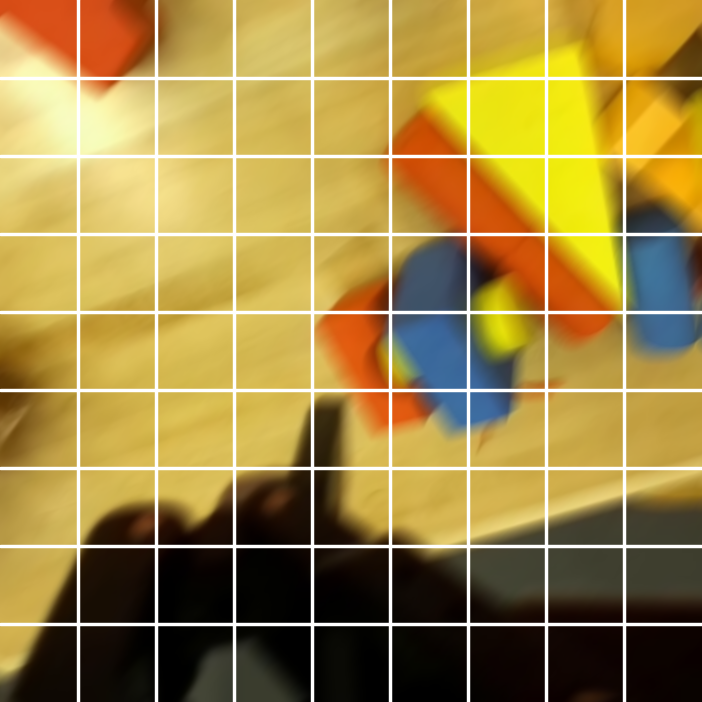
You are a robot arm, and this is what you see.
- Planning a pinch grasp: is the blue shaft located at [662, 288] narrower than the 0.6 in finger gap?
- no
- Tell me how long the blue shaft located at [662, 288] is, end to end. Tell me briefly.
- 3 in, roughly.
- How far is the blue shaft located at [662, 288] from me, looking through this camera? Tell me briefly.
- Somewhere near 15 in.
